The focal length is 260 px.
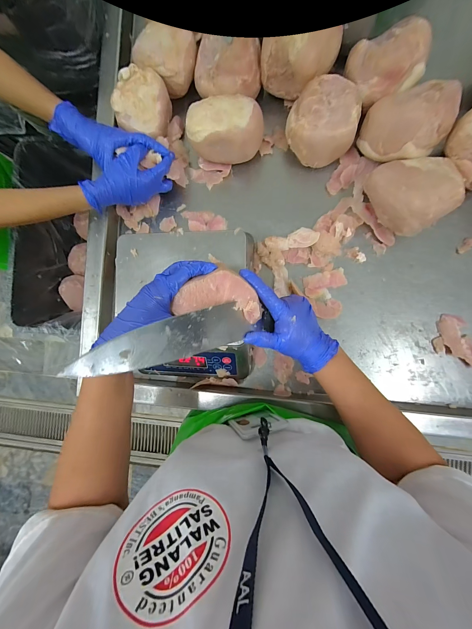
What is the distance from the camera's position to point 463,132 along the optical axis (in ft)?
1.37

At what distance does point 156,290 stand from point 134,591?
251 mm

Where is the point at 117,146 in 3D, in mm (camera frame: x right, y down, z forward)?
(-214, -302, 456)

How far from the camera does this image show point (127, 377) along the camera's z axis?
1.030 ft

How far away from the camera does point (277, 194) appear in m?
0.54

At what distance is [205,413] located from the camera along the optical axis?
18.95 inches

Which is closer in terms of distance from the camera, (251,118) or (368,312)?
(251,118)

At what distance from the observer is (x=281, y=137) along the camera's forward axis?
522 millimetres

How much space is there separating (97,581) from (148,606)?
46 millimetres

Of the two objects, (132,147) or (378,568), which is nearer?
(378,568)

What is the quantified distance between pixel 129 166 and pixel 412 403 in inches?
25.93

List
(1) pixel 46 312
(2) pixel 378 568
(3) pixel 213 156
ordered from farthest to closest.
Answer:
(1) pixel 46 312
(3) pixel 213 156
(2) pixel 378 568

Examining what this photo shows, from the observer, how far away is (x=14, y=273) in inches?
26.67

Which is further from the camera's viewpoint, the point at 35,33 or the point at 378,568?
the point at 35,33

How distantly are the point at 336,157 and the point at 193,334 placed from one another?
460 mm

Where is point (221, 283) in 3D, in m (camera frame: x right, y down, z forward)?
(-0.017, -0.038, 0.312)

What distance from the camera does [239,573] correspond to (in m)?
0.17

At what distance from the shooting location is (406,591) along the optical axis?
16.6 cm

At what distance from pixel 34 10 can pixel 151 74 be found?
220 mm

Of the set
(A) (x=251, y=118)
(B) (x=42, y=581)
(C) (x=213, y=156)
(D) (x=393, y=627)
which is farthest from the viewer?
(C) (x=213, y=156)

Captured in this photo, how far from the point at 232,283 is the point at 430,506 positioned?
12.10 inches

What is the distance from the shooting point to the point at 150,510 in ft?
0.73

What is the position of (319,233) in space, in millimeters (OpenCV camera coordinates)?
(160, -157, 493)
